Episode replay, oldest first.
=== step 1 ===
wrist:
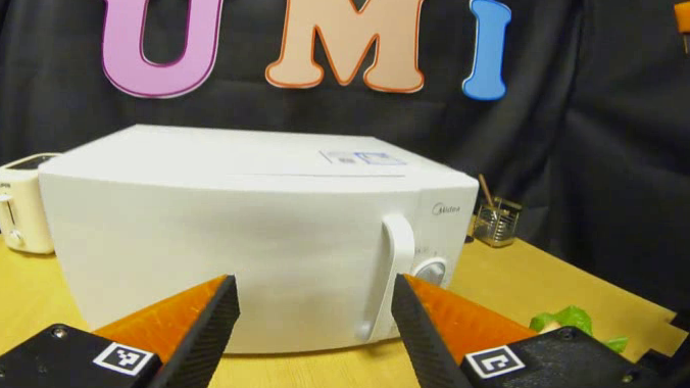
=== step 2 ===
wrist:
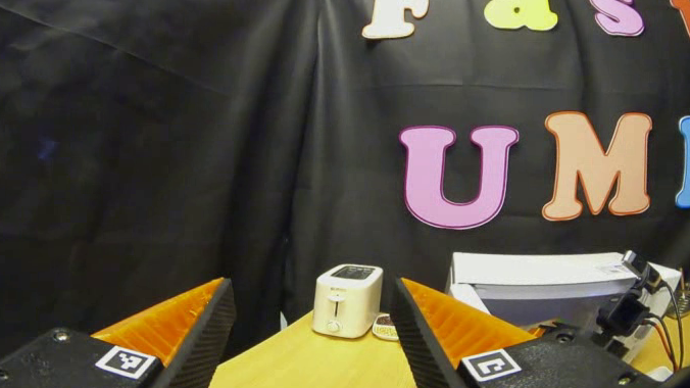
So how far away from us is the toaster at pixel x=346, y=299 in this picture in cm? 66.5
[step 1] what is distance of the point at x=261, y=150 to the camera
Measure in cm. 33.7
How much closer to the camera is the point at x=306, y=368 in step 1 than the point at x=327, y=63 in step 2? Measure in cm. 64.6
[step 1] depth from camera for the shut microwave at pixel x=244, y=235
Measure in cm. 23.2
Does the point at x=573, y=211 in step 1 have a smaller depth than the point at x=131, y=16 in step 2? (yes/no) No.
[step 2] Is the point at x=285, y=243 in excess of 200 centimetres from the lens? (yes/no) No.
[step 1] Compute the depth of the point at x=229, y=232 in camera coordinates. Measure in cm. 22.7
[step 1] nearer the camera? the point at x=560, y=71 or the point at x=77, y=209 point at x=77, y=209
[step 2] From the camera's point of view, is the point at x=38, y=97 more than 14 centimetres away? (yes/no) Yes.
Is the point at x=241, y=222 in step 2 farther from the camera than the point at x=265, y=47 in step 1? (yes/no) Yes.
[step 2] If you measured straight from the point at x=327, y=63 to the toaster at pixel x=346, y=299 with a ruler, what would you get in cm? 77.0
